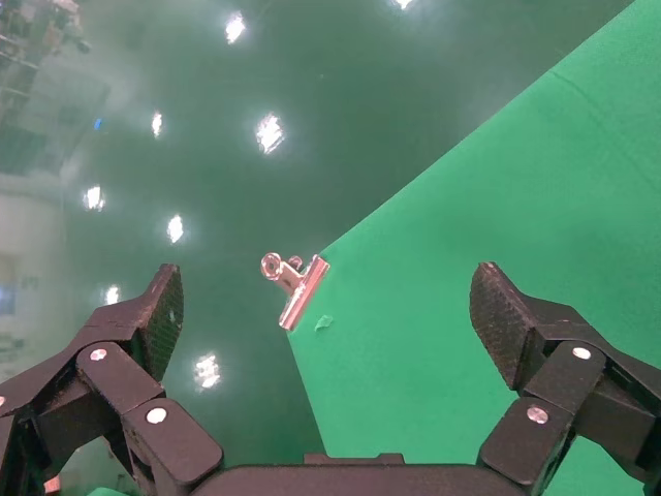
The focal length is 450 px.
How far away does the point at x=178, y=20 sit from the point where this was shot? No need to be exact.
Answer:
25in.
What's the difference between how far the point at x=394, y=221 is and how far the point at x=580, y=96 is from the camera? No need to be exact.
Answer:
3in.
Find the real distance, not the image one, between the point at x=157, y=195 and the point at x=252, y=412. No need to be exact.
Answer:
13in.
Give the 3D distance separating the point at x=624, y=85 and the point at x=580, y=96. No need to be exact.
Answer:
1in.
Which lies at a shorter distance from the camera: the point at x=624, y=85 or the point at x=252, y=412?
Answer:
The point at x=624, y=85.
